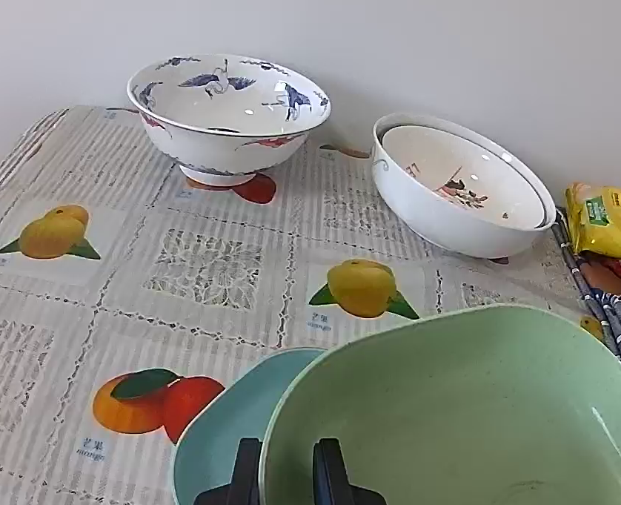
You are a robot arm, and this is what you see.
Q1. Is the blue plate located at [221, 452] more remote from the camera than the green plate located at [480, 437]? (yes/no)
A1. Yes.

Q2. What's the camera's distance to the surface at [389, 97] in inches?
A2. Approx. 19.6 inches.

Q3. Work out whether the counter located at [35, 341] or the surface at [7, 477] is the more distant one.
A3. The counter located at [35, 341].

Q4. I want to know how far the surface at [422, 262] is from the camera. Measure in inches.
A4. Approx. 15.4 inches.

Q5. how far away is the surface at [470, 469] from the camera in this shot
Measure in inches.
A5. Approx. 5.1 inches.

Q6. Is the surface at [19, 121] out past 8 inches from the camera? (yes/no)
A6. Yes.

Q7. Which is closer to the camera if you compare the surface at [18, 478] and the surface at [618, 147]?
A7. The surface at [18, 478].

